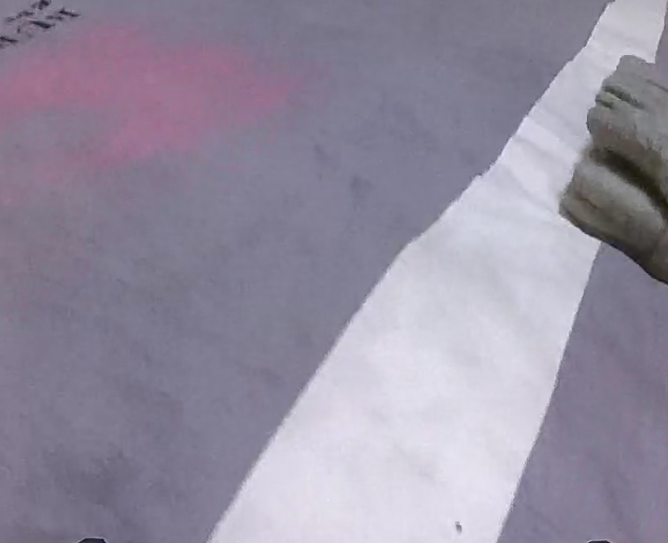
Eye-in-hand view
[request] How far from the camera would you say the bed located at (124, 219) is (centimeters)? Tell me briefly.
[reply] From the viewpoint of this photo, the bed located at (124, 219) is 19.3 centimetres away.
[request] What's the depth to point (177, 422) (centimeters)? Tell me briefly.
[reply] From the viewpoint of this photo, point (177, 422) is 14.4 centimetres away.
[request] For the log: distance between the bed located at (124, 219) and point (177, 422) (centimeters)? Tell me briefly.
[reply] The bed located at (124, 219) and point (177, 422) sit about 7.3 centimetres from each other.
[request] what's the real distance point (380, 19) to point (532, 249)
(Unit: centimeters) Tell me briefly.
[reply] Going straight from point (380, 19) to point (532, 249) covers 20.5 centimetres.
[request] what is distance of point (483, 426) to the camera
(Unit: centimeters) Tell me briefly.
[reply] The camera sees point (483, 426) at a depth of 15.7 centimetres.
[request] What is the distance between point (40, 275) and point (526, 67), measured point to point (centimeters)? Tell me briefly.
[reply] The real-world distance between point (40, 275) and point (526, 67) is approximately 27.2 centimetres.
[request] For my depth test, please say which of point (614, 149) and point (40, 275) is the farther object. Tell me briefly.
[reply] Of point (614, 149) and point (40, 275), the more distant from the viewpoint is point (614, 149).
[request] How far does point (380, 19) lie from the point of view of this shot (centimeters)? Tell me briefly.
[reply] Relative to the camera, point (380, 19) sits at a depth of 36.7 centimetres.
